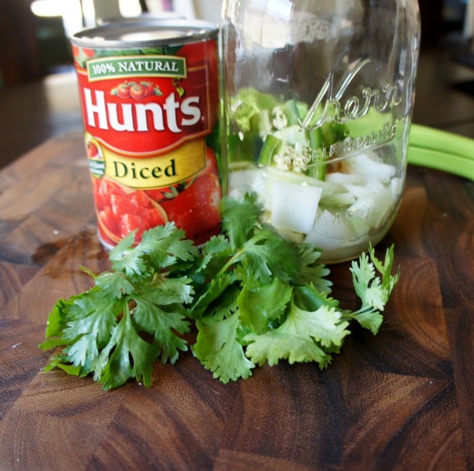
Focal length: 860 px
Query: Measure the metal can lid @ (x=145, y=33) for me, longest side. (Unit: m)
Result: 0.079m
Query: Let's figure out how wide the can of diced tomatoes @ (x=152, y=125) is. (Unit: m)
Result: 0.067m
Query: distance the can of diced tomatoes @ (x=152, y=125) and the metal can lid @ (x=145, y=33)
(Unit: m)
Result: 0.078m
